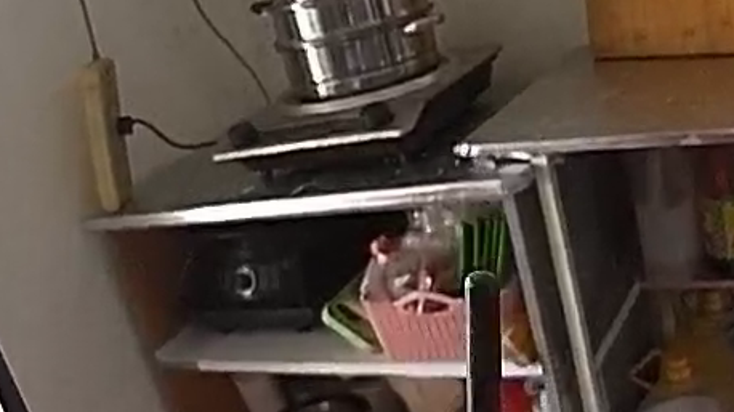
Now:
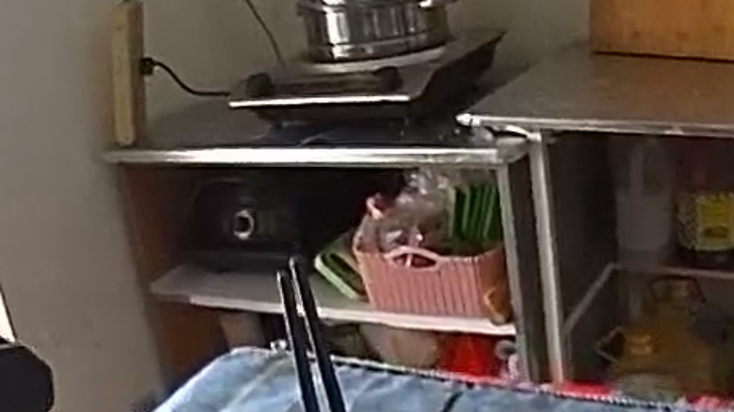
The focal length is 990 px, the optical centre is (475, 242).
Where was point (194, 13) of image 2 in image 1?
[170, 63]
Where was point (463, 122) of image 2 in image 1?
[462, 153]
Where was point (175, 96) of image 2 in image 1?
[159, 153]
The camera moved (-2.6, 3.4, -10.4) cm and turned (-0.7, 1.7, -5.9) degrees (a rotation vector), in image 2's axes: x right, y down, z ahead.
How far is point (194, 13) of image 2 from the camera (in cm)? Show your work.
Same point in image 1: (170, 63)
Lens distortion: too large to triangulate
Depth by eye ≈ 169.8 cm
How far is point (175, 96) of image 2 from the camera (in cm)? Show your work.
Same point in image 1: (159, 153)
Lens distortion: too large to triangulate
Depth by eye ≈ 166.9 cm
